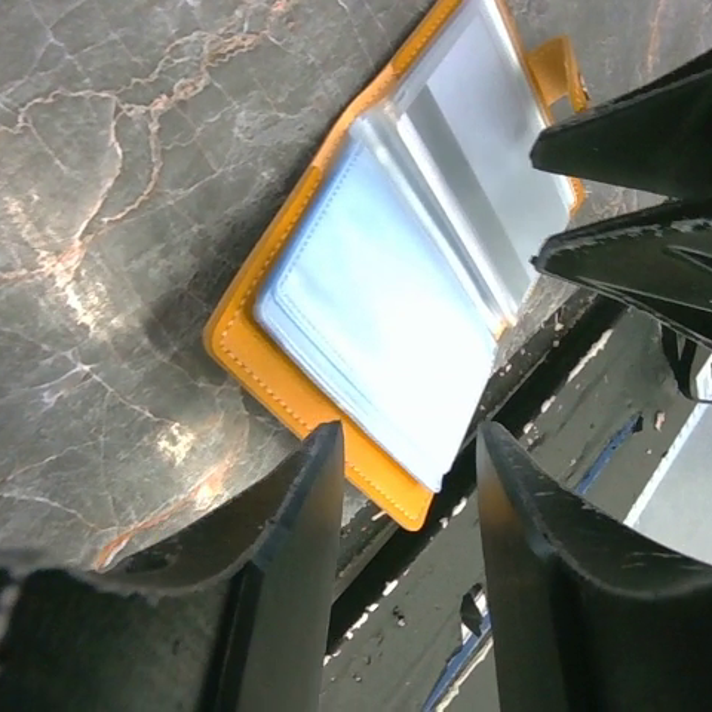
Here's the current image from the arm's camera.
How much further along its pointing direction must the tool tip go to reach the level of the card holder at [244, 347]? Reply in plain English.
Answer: 2.0 centimetres or so.
